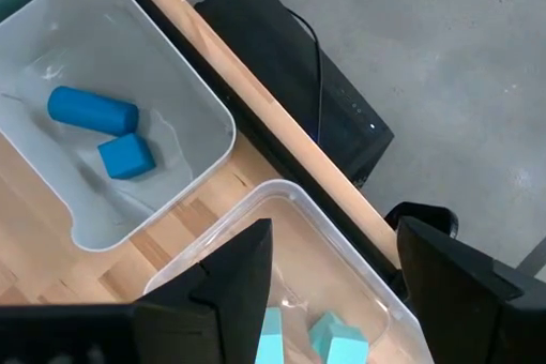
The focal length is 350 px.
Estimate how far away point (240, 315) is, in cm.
7.3
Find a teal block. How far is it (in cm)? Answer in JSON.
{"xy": [270, 348], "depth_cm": 26.0}
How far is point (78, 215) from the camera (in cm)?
25.9
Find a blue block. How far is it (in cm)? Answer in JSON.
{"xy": [91, 111], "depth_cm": 28.8}
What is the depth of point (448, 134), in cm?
123.2
